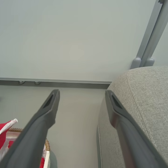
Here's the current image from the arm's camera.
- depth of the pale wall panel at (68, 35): 49.6 centimeters
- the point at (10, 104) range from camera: 60.3 centimeters
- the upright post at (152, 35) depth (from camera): 50.6 centimeters
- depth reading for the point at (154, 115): 20.0 centimeters
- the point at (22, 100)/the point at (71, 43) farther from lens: the point at (22, 100)
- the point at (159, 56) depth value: 57.1 centimeters
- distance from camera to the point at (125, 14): 44.8 centimeters
